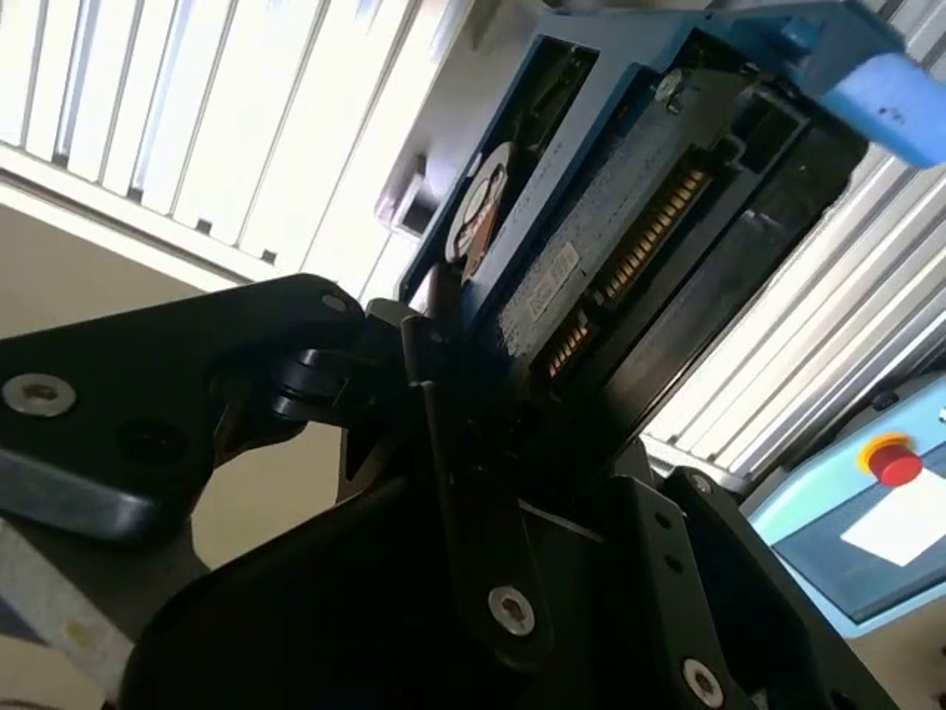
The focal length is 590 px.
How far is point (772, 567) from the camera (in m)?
0.10
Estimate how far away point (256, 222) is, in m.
0.35
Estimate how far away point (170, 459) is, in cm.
6.8
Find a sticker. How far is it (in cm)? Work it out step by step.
Location: (566, 259)
Edge pixels: (530, 313), (574, 248)
Span in the image = √((574 - 530)² + (313 - 248)²) = 78 px
Physical span ≈ 1.6 cm
Distance = focal length × physical span / span in the image = 590 × 1.6 / 78 = 12.1 cm
